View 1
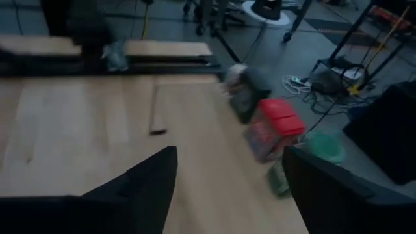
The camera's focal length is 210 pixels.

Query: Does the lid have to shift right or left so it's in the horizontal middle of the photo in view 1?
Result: left
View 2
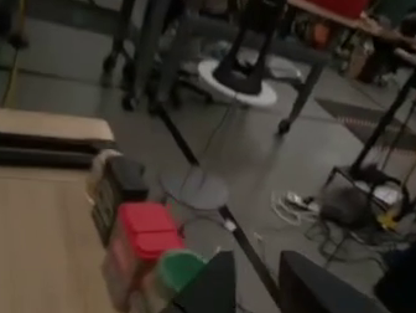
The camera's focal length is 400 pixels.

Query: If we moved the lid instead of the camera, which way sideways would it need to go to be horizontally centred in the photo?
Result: right
